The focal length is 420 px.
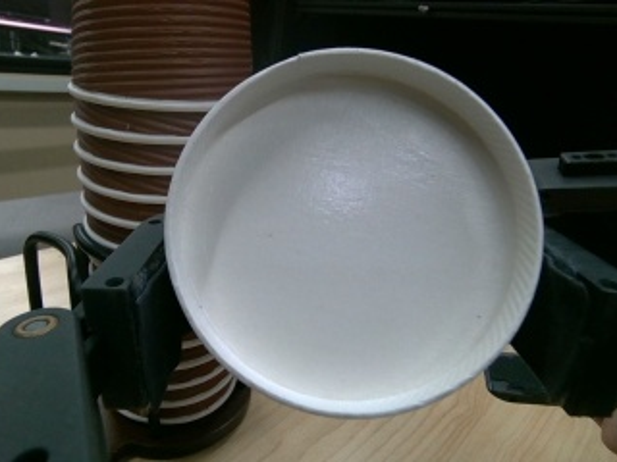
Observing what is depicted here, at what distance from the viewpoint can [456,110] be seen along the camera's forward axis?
85 mm

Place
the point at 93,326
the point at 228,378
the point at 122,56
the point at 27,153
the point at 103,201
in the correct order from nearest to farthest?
the point at 93,326 → the point at 122,56 → the point at 103,201 → the point at 228,378 → the point at 27,153

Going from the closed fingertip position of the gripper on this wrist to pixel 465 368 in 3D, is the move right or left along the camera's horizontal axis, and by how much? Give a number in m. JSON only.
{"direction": "right", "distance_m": 0.022}

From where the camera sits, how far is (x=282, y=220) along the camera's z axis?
86 mm

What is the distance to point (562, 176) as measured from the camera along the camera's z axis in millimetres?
141

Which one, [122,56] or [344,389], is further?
[122,56]

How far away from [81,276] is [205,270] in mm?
131

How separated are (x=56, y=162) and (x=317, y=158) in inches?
62.78

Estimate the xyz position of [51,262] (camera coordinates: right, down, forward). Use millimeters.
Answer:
(-266, 33, 423)

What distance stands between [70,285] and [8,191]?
144.7 cm

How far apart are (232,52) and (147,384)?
6.03 inches

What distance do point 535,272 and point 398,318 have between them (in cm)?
2.6

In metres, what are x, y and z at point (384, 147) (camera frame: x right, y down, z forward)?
(0.016, -0.017, 0.088)

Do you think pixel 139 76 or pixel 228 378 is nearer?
pixel 139 76

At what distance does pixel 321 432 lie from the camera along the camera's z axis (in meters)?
0.277

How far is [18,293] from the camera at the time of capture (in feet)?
1.207

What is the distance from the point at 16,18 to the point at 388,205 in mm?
1919

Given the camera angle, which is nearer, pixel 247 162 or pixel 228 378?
pixel 247 162

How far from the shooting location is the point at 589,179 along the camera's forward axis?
0.451ft

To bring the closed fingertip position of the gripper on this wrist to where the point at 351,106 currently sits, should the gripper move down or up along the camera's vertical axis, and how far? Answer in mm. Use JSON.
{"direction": "up", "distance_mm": 28}

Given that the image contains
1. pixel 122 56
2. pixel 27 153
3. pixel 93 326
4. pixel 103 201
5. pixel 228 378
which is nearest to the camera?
pixel 93 326

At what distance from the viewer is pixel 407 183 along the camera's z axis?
87 millimetres

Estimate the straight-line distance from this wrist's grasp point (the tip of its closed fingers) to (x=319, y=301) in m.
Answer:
0.030

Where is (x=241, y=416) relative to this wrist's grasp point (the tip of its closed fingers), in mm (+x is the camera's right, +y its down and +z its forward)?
(-50, 121, 162)

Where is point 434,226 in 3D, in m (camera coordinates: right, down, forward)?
(0.026, -0.001, 0.086)

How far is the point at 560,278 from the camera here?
0.078 m

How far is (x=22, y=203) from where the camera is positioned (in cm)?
209.0
